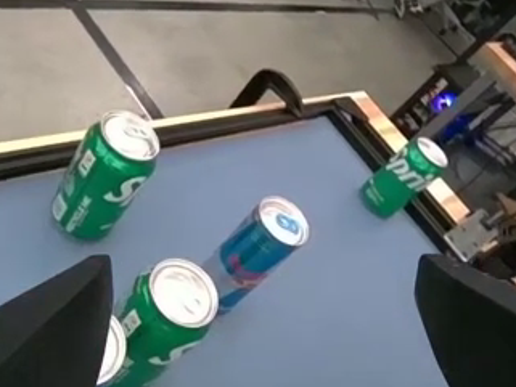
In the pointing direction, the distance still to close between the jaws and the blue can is 31.0cm.
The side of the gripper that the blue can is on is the right.
